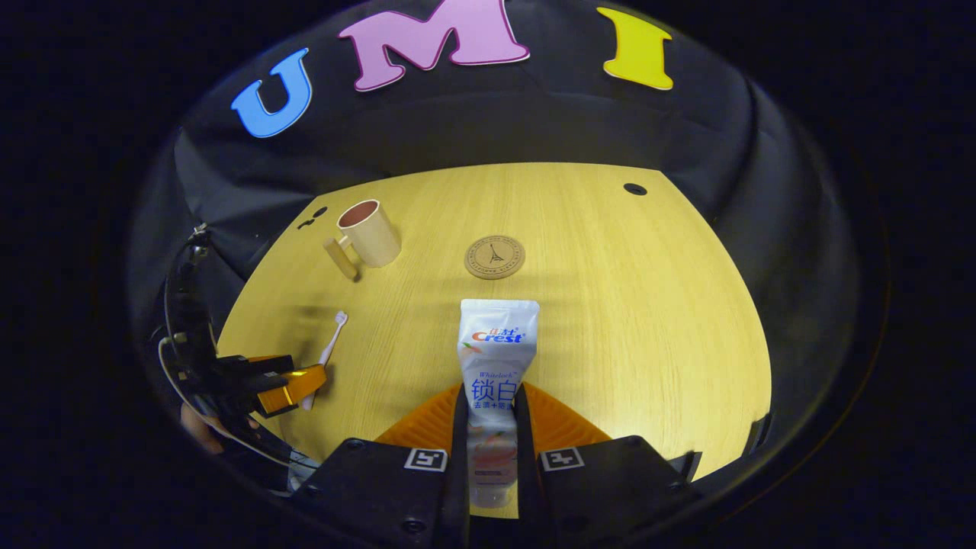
the round cork coaster at pixel (496, 254) measured width:
92 mm.
the cup at pixel (364, 226)/the toothpaste at pixel (492, 372) closer to camera:
The toothpaste.
